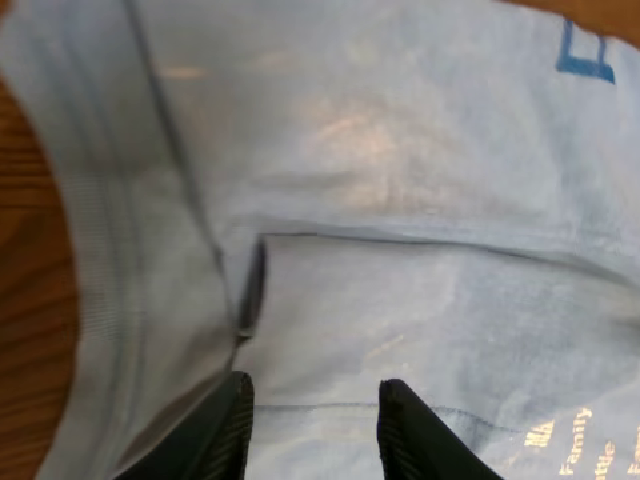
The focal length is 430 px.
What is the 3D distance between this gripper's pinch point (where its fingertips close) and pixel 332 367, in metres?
0.084

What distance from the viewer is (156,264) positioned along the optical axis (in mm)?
154

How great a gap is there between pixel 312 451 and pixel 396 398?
0.120 meters

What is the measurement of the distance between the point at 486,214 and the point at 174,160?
123 mm

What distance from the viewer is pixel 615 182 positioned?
0.619 feet

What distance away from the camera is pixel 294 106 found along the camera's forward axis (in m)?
0.153

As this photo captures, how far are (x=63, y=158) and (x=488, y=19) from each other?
15.9cm

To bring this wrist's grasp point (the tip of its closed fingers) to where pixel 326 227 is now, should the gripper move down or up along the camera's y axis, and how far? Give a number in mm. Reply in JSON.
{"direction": "up", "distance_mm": 39}

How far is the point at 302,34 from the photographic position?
0.488 ft

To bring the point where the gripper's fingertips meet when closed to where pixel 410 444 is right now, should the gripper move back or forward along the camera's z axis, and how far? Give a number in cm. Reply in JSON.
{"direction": "back", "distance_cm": 2.9}

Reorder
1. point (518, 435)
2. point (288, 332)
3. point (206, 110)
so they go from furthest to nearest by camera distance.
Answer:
point (518, 435), point (288, 332), point (206, 110)

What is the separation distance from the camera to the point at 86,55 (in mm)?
136

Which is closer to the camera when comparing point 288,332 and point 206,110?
point 206,110

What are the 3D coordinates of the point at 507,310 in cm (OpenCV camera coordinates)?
(8.2, 3.1, 18.9)

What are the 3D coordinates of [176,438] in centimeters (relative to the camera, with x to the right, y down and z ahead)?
(-2.2, 3.0, 6.5)

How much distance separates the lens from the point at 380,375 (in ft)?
0.598

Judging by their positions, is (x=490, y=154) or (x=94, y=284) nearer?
(x=94, y=284)

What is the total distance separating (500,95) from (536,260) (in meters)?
0.072

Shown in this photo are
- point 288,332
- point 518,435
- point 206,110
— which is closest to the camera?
point 206,110

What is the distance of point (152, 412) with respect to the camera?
16.4 centimetres

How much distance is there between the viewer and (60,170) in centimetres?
14.1

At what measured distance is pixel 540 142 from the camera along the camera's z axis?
0.177m

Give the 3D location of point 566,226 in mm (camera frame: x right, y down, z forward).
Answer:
(107, -6, 187)

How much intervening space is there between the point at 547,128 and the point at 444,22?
0.200ft

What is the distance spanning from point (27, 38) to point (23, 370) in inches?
4.36

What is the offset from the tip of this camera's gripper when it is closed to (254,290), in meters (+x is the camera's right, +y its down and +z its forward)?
(-0.024, -0.015, 0.068)

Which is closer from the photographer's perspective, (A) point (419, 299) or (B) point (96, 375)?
(B) point (96, 375)
